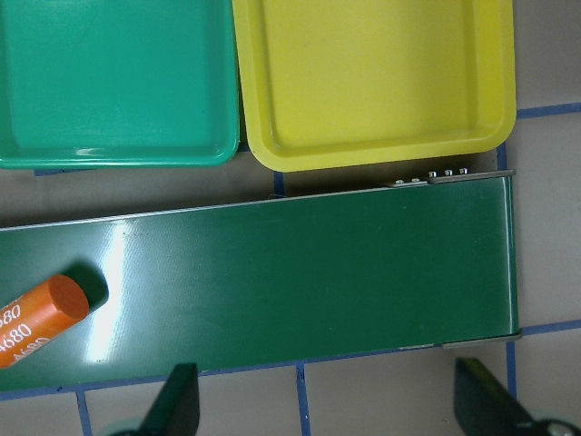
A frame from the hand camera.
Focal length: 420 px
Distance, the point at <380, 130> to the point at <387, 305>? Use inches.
7.0 inches
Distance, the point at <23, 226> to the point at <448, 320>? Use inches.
15.7 inches
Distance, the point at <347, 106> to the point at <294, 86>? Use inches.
2.3 inches
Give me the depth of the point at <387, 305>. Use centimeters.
39.3 centimeters
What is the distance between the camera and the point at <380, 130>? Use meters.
0.437 meters
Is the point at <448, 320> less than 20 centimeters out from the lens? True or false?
False
